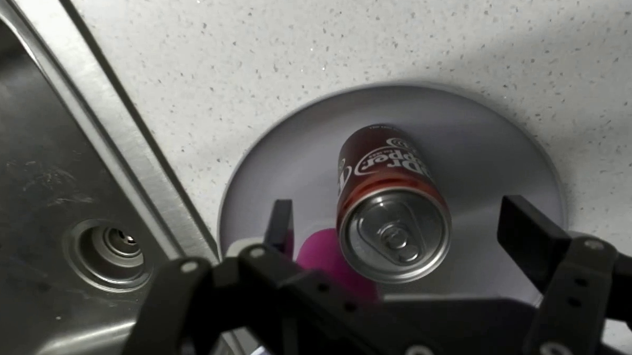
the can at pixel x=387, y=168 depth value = 19.2 cm
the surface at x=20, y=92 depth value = 41.2 cm
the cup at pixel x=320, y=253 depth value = 27.8 cm
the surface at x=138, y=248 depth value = 55.4 cm
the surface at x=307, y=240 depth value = 31.0 cm
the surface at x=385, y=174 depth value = 18.8 cm
